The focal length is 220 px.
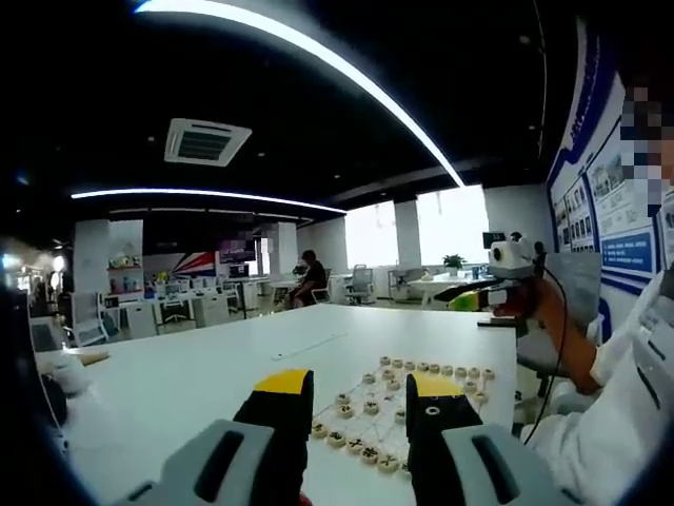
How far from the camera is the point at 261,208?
529.6 centimetres

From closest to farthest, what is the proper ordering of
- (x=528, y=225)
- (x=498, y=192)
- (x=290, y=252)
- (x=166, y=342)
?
(x=166, y=342)
(x=528, y=225)
(x=498, y=192)
(x=290, y=252)

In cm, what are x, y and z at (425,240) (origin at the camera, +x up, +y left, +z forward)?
(73.1, -165.7, 482.1)

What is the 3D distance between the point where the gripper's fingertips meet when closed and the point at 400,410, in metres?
0.26

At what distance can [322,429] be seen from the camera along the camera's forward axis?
0.886 ft

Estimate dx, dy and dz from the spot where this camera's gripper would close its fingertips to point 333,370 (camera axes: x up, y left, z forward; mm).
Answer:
(-184, 44, 378)

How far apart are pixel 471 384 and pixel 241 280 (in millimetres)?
3422

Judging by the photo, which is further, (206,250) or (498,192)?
(206,250)

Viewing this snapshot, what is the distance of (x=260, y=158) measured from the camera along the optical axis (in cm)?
281.9

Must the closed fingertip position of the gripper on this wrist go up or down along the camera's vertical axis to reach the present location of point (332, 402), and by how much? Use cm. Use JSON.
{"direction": "down", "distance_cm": 18.7}

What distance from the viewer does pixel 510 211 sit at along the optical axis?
3.66m

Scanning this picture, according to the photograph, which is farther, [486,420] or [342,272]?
[342,272]

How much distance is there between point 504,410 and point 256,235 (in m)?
6.36

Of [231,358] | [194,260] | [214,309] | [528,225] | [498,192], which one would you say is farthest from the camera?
[194,260]

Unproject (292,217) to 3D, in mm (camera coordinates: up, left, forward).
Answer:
(1621, 1764, 6204)

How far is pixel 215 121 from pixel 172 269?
13.491 feet

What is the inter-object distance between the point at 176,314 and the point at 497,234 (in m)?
7.08

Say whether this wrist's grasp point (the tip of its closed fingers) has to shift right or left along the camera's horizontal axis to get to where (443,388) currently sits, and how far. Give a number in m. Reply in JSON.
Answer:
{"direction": "right", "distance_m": 0.045}

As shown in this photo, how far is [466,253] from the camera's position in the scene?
14.081 ft

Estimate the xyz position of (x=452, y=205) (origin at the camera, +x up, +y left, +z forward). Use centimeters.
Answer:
(150.5, -219.9, 441.5)

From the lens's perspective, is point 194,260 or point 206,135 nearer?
point 206,135

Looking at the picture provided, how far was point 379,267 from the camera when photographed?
5.50m

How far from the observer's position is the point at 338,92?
67.02 inches

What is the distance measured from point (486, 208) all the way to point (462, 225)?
2.169ft

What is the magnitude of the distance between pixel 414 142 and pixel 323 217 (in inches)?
154.12

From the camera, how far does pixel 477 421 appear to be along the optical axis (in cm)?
6.0

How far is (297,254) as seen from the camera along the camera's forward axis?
625.9cm
